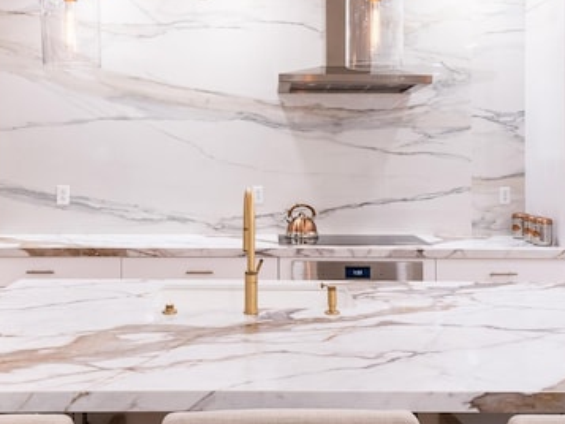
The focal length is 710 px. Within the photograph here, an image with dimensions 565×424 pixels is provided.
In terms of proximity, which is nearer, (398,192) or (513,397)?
(513,397)

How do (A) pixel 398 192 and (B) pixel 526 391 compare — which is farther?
(A) pixel 398 192

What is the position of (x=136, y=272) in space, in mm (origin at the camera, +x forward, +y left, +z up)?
(3712, 751, -312)

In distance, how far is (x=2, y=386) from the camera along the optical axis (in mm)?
1364

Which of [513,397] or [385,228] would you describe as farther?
[385,228]

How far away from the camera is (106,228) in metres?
4.32

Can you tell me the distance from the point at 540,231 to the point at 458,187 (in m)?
0.65

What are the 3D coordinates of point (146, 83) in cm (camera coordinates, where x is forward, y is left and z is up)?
(427, 82, 78)

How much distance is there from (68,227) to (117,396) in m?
3.15

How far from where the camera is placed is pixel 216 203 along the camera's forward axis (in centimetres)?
432

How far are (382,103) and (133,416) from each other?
2.92 m

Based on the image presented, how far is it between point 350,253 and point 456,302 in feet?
5.06

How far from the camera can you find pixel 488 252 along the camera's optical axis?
365 centimetres

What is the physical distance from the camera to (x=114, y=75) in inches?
168

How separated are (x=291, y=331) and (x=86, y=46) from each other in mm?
887

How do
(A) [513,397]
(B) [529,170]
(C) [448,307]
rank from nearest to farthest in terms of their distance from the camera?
(A) [513,397], (C) [448,307], (B) [529,170]

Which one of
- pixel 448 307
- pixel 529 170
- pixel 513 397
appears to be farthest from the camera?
pixel 529 170

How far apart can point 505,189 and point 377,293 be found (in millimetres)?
2317

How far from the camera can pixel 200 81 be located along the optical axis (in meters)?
4.27

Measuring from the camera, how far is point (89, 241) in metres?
4.00

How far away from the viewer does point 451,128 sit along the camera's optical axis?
4.27m

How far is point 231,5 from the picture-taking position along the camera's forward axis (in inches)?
167

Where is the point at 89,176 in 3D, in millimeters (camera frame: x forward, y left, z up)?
(4303, 1164, 217)
